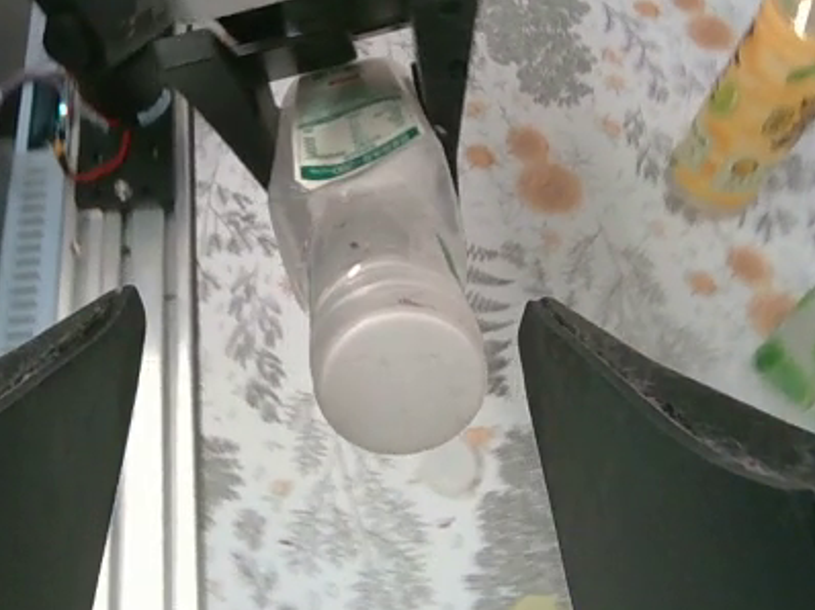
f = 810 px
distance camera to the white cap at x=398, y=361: 17.8 cm
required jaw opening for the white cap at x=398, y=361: 3.9 cm
